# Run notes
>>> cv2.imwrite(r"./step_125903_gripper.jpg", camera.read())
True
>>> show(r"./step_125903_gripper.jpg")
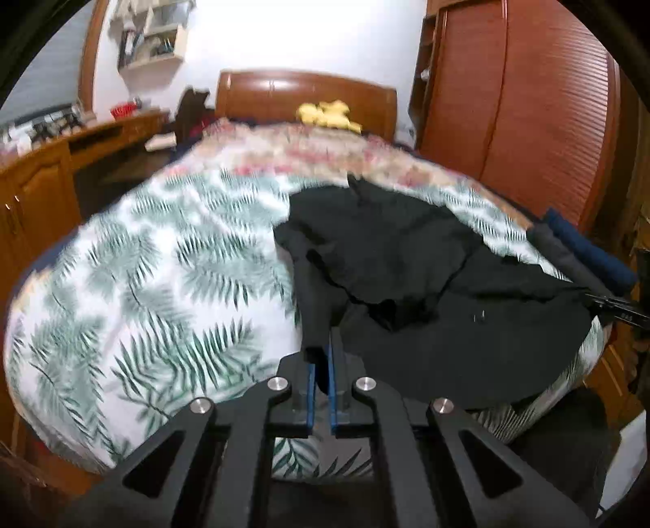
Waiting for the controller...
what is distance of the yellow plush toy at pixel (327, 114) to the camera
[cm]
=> 159 centimeters
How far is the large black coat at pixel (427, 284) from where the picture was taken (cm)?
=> 30 centimeters
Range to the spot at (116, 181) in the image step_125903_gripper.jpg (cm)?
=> 90 centimeters
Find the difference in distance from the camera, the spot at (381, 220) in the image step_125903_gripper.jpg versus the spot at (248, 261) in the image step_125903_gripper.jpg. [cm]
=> 14 centimeters
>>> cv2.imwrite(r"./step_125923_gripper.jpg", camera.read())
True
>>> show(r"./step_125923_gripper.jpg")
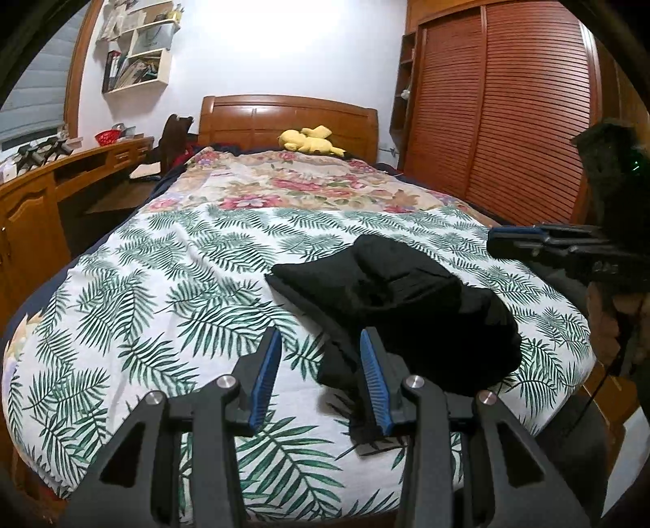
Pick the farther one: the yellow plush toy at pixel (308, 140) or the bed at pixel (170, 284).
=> the yellow plush toy
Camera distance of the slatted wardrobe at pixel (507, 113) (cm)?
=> 79 centimeters
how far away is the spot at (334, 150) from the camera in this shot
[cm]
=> 171 centimeters
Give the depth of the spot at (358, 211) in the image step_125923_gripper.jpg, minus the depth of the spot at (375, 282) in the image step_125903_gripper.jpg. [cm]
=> 54 centimeters
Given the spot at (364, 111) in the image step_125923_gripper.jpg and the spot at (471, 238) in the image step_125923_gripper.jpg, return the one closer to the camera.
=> the spot at (471, 238) in the image step_125923_gripper.jpg
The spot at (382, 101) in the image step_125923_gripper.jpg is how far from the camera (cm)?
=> 185 centimeters
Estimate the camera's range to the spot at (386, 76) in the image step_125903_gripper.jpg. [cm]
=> 165 centimeters
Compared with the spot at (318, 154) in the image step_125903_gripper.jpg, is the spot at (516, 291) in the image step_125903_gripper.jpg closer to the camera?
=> yes
